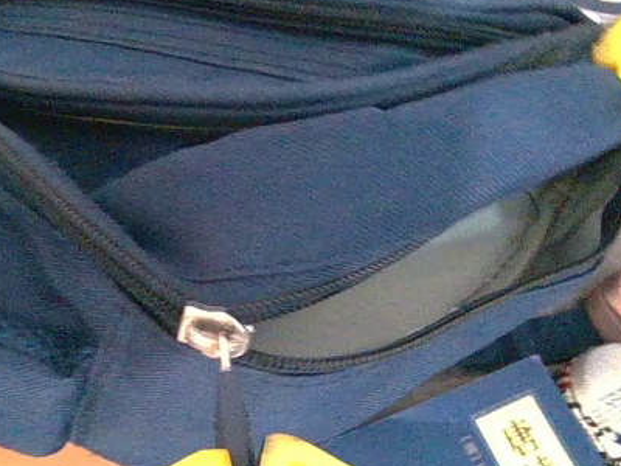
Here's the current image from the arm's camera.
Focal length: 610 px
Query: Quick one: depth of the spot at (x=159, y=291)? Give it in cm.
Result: About 11.0cm
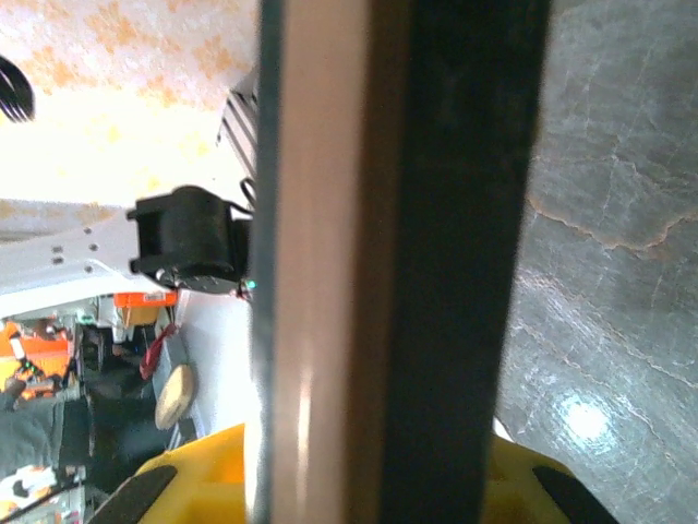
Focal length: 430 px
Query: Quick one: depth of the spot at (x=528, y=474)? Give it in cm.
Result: About 6.1cm
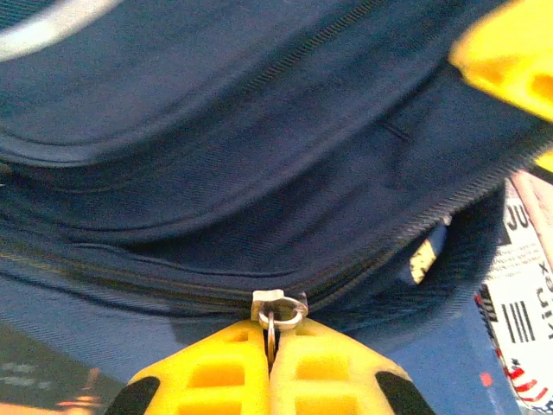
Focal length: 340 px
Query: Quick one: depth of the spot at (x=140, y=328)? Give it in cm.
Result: About 11.4cm
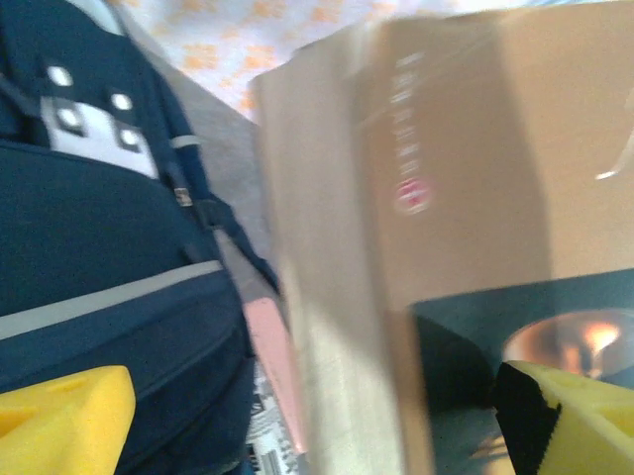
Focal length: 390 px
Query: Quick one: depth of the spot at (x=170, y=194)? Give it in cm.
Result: About 34.7cm
